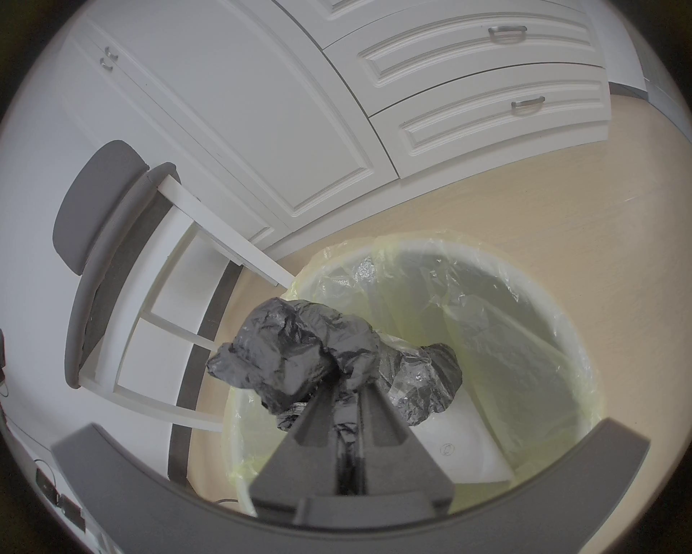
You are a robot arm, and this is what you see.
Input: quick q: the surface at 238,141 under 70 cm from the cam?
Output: yes
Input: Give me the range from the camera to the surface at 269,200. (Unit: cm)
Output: roughly 54.9 cm
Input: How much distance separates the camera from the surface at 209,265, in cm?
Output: roughly 87.9 cm
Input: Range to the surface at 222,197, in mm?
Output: roughly 532 mm
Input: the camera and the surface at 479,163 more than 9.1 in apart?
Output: yes
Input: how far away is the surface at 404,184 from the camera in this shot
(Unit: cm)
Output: roughly 48.3 cm
